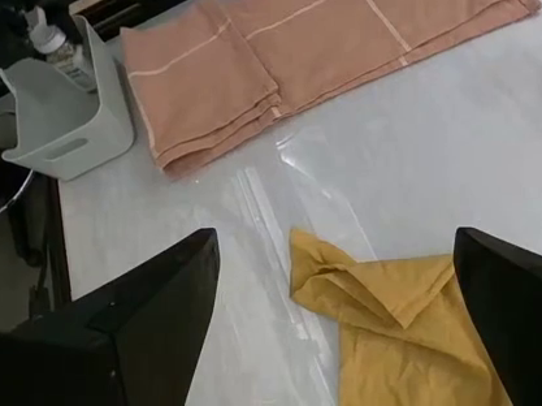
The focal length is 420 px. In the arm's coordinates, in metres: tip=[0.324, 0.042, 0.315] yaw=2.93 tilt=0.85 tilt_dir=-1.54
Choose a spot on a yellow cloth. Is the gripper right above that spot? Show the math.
Yellow cloth: at (413, 354)
Spot straight below the gripper: (404, 341)
Gap right in the picture: about 0.007 m
Gap up in the picture: about -0.010 m
Picture right, in the arm's axes = (cos(yaw), sin(yaw)) = (cos(2.93), sin(2.93)) = (-0.978, 0.210)
Picture up, in the arm's axes = (-sin(yaw), cos(yaw)) = (-0.210, -0.978)
Move = gap right * picture right + gap up * picture up = 0.007 * (-0.978, 0.210) + (-0.010) * (-0.210, -0.978) = (-0.005, 0.011) m
Target = tip + move = (0.324, 0.042) + (-0.005, 0.011) = (0.319, 0.053) m
Distance to move = sqrt((-0.005)^2 + 0.011^2) = 0.012 m
Lined up (within 0.02 m)? 0.012 < 0.02, so yes
